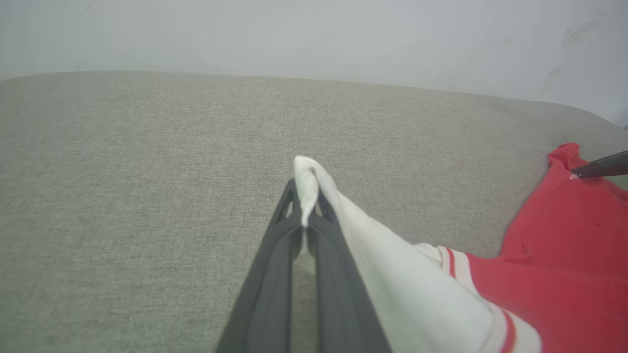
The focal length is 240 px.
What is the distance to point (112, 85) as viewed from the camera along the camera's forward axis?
11.33 inches

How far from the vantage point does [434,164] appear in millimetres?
230

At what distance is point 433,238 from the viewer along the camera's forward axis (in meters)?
0.171

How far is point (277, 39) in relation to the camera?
0.469 m

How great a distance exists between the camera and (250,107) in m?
0.273

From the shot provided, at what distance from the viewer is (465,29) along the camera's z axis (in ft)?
1.646

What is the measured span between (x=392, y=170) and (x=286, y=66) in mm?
386

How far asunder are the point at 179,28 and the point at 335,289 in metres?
0.540

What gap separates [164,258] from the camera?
0.454 ft

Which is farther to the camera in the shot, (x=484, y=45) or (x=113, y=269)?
(x=484, y=45)

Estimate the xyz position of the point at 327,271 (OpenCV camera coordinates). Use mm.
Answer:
(4, 28, 65)

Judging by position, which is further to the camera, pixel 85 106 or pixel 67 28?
pixel 67 28

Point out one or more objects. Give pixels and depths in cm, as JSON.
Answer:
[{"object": "pale wall", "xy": [314, 34], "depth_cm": 47.1}]

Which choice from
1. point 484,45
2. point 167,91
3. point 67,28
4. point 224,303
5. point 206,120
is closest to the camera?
point 224,303

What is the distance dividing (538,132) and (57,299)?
49.9 centimetres

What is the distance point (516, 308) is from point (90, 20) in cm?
68.9

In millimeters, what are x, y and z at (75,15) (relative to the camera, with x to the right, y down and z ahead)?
(-424, -275, 403)

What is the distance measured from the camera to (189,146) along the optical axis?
0.210 meters
